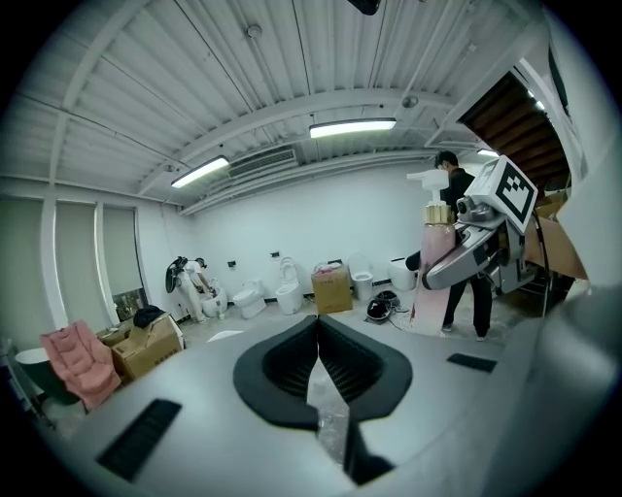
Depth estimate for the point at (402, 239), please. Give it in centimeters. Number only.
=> 269.4
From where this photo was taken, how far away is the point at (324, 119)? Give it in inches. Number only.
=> 64.5
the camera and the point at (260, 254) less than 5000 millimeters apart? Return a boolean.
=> true
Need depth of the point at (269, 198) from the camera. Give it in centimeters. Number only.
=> 292.6
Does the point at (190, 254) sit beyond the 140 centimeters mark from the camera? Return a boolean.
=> true
